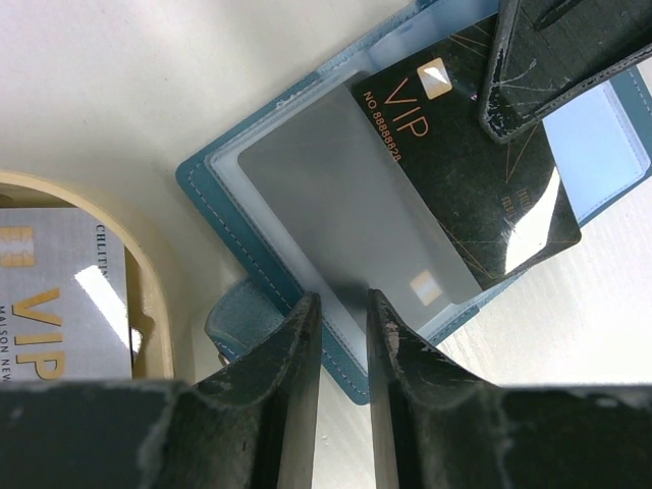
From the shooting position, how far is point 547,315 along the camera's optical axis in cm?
16.9

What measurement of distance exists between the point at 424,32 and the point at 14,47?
12.6 centimetres

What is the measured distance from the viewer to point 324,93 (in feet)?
0.468

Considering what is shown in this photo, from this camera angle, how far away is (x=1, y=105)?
136 millimetres

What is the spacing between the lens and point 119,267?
13.1 cm

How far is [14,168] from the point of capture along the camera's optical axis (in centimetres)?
13.7

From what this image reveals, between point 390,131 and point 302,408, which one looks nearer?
point 302,408

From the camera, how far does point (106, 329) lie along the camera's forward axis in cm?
13.1

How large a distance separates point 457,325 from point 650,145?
10.1cm

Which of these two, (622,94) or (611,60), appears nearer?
(611,60)

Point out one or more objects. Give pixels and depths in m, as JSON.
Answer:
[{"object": "tan oval tray", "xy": [151, 275], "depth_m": 0.105}, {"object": "silver VIP credit card", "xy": [12, 295], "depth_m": 0.126}, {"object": "teal-blue card holder", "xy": [216, 184], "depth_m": 0.140}, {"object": "black VIP credit card", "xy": [481, 173], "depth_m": 0.149}]

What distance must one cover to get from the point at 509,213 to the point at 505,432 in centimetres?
13.3

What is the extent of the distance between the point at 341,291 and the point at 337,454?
0.206ft

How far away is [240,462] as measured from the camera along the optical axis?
0.173ft

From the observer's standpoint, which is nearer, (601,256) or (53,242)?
(53,242)

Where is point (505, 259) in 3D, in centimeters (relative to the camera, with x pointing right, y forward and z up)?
(6.4, 15.4, -0.5)

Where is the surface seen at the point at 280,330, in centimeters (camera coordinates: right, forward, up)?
(-1.1, 10.6, -2.1)

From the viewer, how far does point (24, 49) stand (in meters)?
0.135
